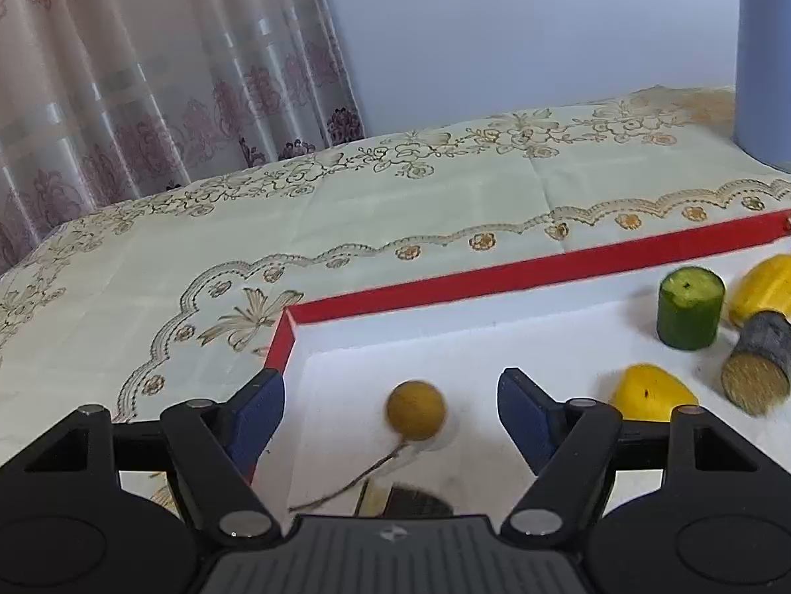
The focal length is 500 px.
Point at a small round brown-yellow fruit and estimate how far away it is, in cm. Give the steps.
Position in the image: (416, 408)
Endpoints: (395, 430), (437, 389)
Size in pixels = √((437 − 395)² + (430 − 389)²) = 59 px
Real size ≈ 2.6 cm
Distance = focal length × real size ÷ size in pixels = 500 × 2.6 ÷ 59 = 22.0 cm
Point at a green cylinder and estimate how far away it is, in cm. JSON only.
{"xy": [692, 292], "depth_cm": 19.9}
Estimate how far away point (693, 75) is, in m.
0.94
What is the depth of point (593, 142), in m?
0.44
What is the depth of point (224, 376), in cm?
28.5
